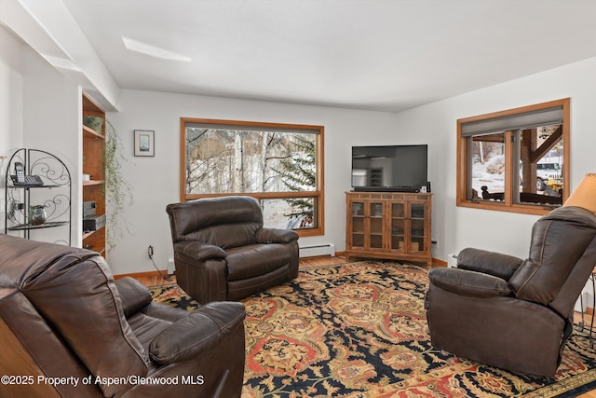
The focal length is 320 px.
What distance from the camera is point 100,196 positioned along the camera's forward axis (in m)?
3.98

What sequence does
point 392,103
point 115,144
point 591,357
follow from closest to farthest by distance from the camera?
1. point 591,357
2. point 115,144
3. point 392,103

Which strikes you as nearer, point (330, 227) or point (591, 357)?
point (591, 357)

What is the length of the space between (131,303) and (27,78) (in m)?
2.19

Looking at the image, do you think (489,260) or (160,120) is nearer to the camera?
(489,260)

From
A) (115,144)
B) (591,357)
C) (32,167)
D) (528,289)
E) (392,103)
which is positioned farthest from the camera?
(392,103)

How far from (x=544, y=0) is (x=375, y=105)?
309 centimetres

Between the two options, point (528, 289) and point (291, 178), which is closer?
point (528, 289)

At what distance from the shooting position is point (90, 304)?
0.97 metres

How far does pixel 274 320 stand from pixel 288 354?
0.57m

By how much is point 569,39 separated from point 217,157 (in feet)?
13.3

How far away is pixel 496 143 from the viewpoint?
4141 mm

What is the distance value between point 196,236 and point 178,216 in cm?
30

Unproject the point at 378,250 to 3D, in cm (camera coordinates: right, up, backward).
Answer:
(121, -77, -489)

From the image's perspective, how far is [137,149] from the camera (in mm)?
4234

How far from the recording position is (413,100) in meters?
4.79

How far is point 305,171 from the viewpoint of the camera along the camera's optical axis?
5348 millimetres

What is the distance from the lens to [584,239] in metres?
1.80

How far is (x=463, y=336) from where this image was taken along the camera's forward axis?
7.19 feet

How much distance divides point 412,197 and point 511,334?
9.33ft

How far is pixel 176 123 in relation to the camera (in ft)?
14.5

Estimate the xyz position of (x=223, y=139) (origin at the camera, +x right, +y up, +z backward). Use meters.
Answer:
(-1.10, 0.88, -4.77)

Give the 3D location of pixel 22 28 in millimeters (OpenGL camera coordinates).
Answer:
(-1574, 975, -1855)
